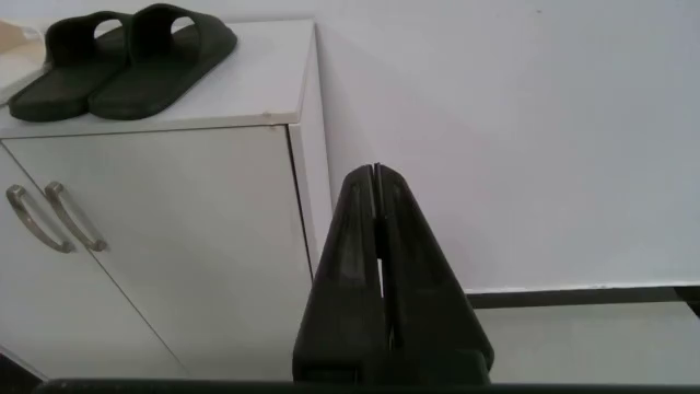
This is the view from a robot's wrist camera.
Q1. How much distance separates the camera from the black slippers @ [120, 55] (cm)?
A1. It's roughly 46.0 cm from the lens.

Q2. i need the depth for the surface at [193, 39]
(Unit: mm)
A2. 481 mm.

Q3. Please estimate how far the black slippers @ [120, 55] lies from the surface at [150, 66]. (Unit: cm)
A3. That's roughly 6.3 cm.

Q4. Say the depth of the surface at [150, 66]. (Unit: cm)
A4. Somewhere near 43.4 cm.

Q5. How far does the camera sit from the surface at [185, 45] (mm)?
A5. Estimated at 471 mm.

